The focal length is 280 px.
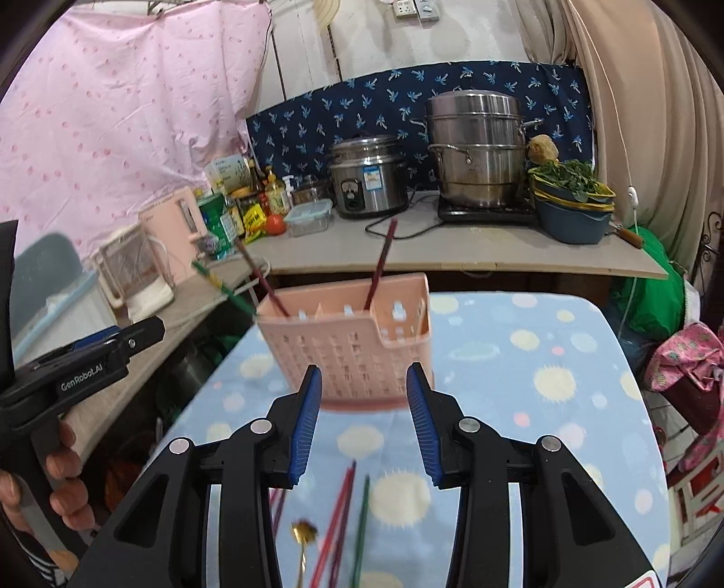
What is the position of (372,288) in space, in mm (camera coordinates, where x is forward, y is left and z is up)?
(306, -9, 17)

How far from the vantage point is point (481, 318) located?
1.443 feet

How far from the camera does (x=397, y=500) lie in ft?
0.75

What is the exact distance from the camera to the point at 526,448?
6.6cm

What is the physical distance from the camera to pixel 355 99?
878 millimetres

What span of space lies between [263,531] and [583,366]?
422mm

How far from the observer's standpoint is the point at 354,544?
194 millimetres

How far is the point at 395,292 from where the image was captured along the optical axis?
0.31 m

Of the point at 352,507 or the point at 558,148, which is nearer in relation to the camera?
the point at 352,507

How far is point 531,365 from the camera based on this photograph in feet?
1.08

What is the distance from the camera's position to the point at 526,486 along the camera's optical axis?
2.37 inches

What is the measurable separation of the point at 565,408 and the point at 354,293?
29.8 cm

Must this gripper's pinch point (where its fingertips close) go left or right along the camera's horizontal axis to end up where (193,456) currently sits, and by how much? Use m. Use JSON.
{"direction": "left", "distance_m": 0.049}

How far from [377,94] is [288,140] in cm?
44.8

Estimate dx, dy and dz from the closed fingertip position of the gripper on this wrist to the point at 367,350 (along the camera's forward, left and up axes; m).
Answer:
(0.152, -0.003, -0.010)

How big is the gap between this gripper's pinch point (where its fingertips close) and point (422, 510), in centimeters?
19.2

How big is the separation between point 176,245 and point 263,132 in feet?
2.48

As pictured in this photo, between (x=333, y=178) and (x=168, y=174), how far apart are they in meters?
0.60

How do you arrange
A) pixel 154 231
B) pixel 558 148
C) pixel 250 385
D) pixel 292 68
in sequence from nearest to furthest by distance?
pixel 250 385
pixel 154 231
pixel 558 148
pixel 292 68

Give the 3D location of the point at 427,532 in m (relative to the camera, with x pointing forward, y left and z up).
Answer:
(0.192, -0.059, -0.213)

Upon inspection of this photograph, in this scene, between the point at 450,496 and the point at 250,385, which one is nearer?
the point at 450,496

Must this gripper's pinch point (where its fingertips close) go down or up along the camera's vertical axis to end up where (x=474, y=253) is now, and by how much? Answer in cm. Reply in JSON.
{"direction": "up", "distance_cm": 14.6}

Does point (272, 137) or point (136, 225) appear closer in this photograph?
point (136, 225)

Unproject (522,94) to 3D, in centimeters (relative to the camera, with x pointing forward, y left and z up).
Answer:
(68.7, -58.3, 76.9)

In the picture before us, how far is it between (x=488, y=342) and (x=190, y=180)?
110.2 cm

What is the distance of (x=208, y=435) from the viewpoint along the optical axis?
0.33 metres

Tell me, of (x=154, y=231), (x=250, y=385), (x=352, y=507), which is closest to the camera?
(x=352, y=507)
